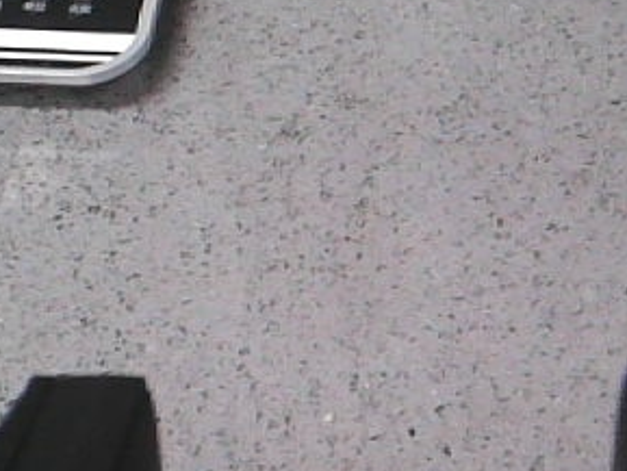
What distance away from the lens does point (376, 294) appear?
1.002 feet

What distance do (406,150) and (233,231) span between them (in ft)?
0.197

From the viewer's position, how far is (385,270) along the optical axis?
12.19 inches

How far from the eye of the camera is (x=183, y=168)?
33.2cm

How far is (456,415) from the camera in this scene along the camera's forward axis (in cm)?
28.5

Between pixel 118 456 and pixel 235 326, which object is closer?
pixel 118 456

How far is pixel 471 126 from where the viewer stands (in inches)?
13.22

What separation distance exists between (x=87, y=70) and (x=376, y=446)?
14.3 cm

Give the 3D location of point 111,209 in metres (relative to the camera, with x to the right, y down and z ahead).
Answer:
(-0.061, -0.008, 0.325)

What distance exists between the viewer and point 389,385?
0.291 m

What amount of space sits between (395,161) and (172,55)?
8.6 cm

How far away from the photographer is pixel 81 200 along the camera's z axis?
0.327 metres

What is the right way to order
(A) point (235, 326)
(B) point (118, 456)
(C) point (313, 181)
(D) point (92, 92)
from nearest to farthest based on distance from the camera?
(B) point (118, 456), (A) point (235, 326), (C) point (313, 181), (D) point (92, 92)

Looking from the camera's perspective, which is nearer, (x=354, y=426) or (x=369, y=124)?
(x=354, y=426)

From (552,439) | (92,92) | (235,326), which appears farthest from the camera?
(92,92)

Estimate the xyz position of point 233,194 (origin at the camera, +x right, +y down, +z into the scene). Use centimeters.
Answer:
(-2.4, -1.3, 32.6)

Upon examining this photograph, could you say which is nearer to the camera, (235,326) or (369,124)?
(235,326)

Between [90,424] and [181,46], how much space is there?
0.897ft

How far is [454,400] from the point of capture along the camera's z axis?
28.8cm

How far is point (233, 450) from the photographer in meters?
0.284

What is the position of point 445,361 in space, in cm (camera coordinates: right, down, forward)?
(3.6, 3.4, 29.3)

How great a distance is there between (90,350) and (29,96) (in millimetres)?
96

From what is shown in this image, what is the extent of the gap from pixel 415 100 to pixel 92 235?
0.110 metres
